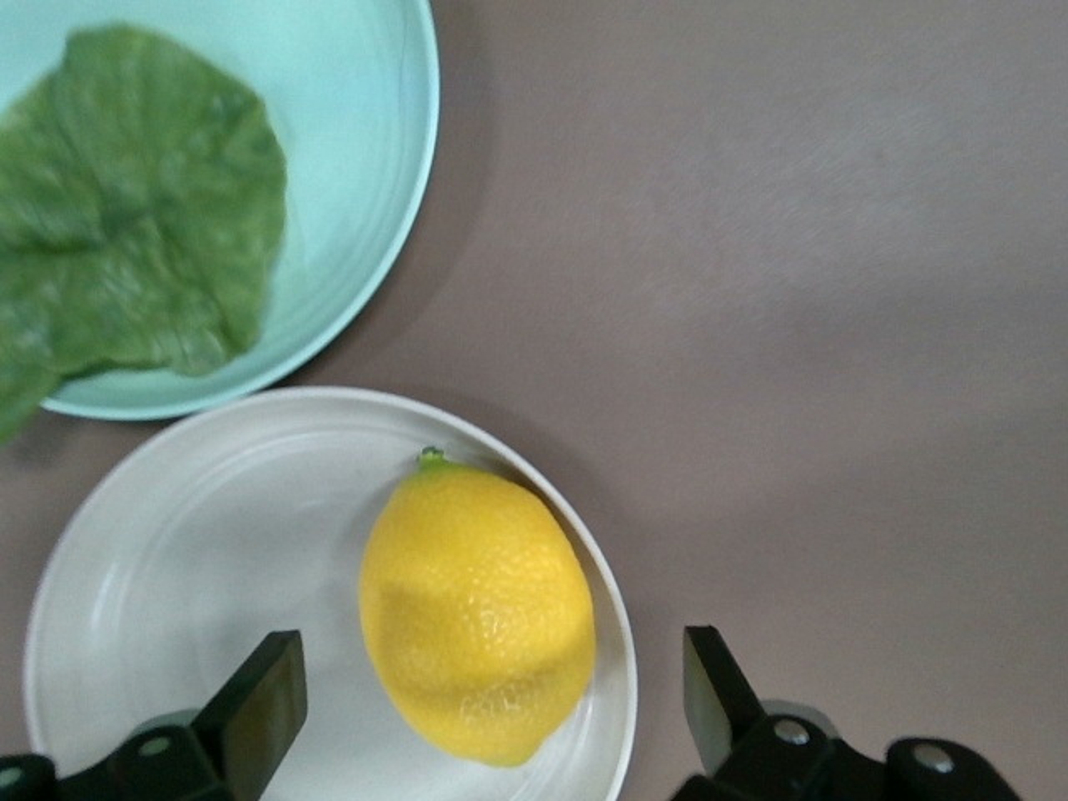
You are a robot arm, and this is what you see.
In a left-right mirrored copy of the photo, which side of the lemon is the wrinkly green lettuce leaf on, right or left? Right
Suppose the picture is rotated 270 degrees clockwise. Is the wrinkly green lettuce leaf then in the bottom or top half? Bottom
